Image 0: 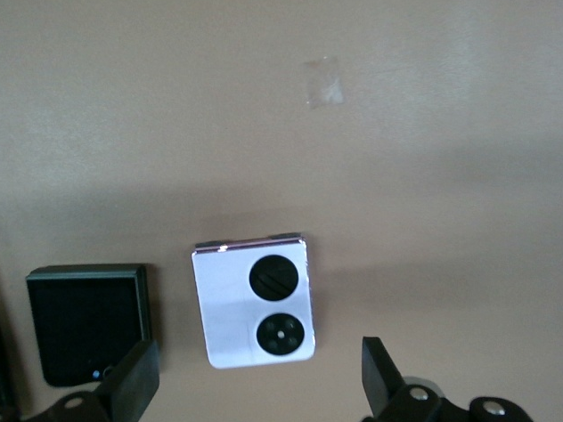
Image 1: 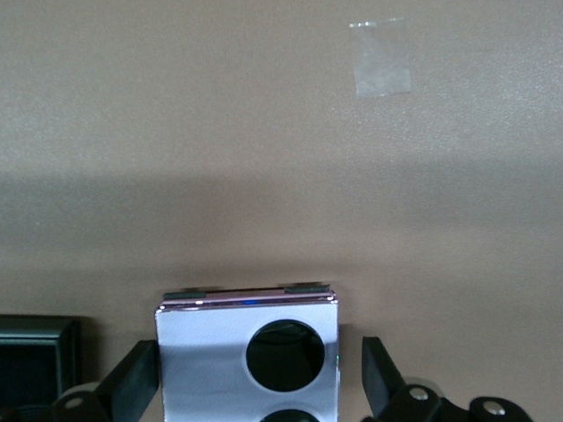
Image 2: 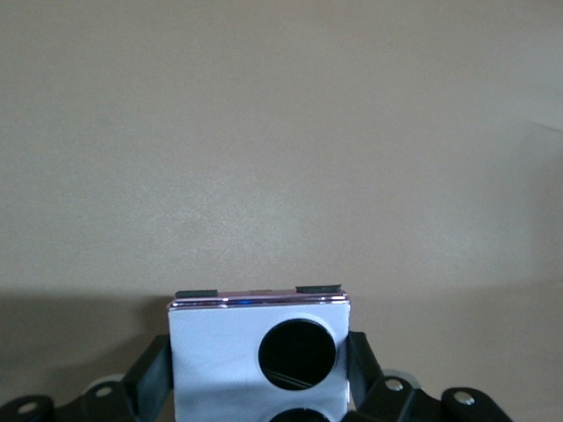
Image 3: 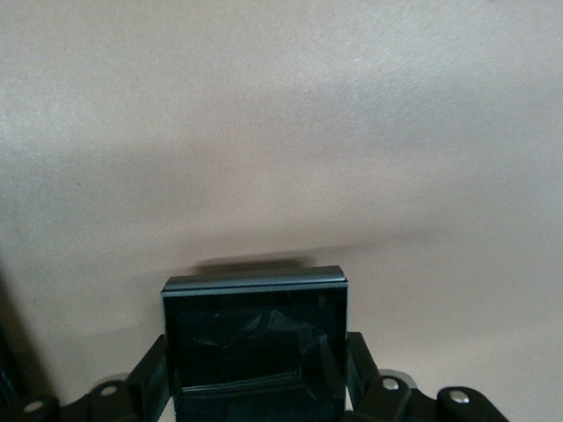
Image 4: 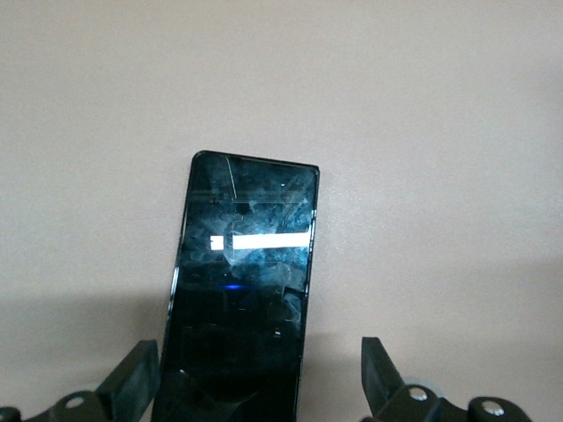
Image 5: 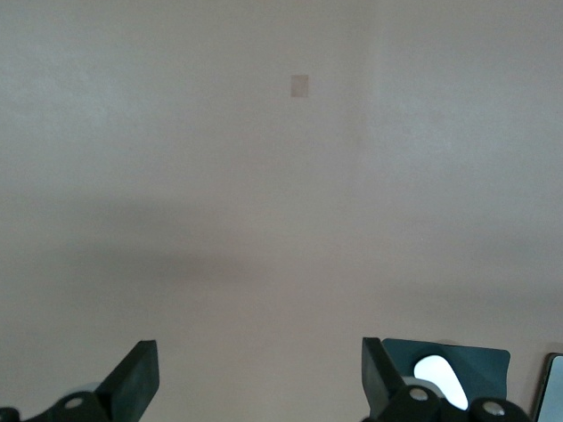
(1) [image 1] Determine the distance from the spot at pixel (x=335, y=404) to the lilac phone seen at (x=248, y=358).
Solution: About 4.4cm.
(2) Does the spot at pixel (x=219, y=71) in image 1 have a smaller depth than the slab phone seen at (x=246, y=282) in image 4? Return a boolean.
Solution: True
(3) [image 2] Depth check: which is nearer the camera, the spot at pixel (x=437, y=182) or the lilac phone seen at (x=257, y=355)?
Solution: The lilac phone seen at (x=257, y=355).
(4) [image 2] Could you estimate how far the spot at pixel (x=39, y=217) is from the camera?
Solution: About 15.7cm.
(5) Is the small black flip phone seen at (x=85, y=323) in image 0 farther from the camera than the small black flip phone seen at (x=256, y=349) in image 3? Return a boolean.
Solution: True
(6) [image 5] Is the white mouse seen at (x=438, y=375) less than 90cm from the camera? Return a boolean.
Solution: True
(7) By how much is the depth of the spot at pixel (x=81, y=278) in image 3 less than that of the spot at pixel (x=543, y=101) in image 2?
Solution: 16.8cm.
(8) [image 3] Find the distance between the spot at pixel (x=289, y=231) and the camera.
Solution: About 15.9cm.
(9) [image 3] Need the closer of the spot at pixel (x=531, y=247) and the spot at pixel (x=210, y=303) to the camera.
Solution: The spot at pixel (x=210, y=303).
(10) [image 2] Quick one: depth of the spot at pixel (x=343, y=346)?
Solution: About 14.4cm.
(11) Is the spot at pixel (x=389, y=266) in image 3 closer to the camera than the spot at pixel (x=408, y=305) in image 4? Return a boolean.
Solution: True
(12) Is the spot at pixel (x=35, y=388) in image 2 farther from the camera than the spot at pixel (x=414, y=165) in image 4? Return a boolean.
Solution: False
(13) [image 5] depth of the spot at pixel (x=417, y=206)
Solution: About 49.7cm.
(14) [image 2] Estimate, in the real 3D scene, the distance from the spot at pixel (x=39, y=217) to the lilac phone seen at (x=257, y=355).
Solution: About 11.7cm.
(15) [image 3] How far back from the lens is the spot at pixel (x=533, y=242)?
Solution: About 18.6cm.
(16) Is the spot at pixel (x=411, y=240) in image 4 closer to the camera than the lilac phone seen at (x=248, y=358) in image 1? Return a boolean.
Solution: False
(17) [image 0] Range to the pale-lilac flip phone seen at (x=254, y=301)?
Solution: About 23.1cm.
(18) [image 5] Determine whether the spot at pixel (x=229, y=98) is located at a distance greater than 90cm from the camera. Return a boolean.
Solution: False
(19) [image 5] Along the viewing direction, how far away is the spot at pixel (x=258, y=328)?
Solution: About 52.5cm.
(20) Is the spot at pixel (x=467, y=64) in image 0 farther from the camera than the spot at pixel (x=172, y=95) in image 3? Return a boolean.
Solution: True
